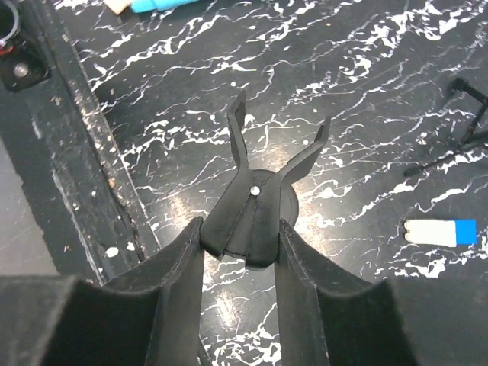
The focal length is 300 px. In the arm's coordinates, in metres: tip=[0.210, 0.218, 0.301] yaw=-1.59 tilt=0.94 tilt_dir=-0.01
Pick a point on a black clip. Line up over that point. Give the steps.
Black clip: pixel (241, 228)
Spot straight below the gripper: (241, 225)
Gap right in the image ≈ 0.000 m
Gap up in the image ≈ 0.000 m
Image right, in the arm's axes = (cos(yaw), sin(yaw)) = (cos(-1.59), sin(-1.59)) = (-0.019, -1.000)
Image up, in the arm's axes = (-sin(yaw), cos(yaw)) = (1.000, -0.019)
Move = gap right × image right + gap up × image up = 0.000 × (-0.019, -1.000) + 0.000 × (1.000, -0.019) = (0.000, 0.000) m
Target = tip + move = (0.210, 0.218) + (0.000, 0.000) = (0.210, 0.218) m
Length of the move = √(0.000² + 0.000²) = 0.000 m
Already lined up (within 0.02 m)? 0.000 < 0.02, so yes
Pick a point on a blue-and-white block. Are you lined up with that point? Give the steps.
Blue-and-white block: pixel (444, 232)
Spot straight below the gripper: (241, 225)
Gap right in the image ≈ 0.260 m
Gap up in the image ≈ -0.024 m
Image right, in the arm's axes = (cos(yaw), sin(yaw)) = (cos(-1.59), sin(-1.59)) = (-0.019, -1.000)
Image up, in the arm's axes = (-sin(yaw), cos(yaw)) = (1.000, -0.019)
Move = gap right × image right + gap up × image up = 0.260 × (-0.019, -1.000) + (-0.024) × (1.000, -0.019) = (-0.029, -0.260) m
Target = tip + move = (0.210, 0.218) + (-0.029, -0.260) = (0.181, -0.042) m
Length of the move = √((-0.029)² + (-0.260)²) = 0.262 m
Lined up (within 0.02 m)? 0.262 ≥ 0.02, so no
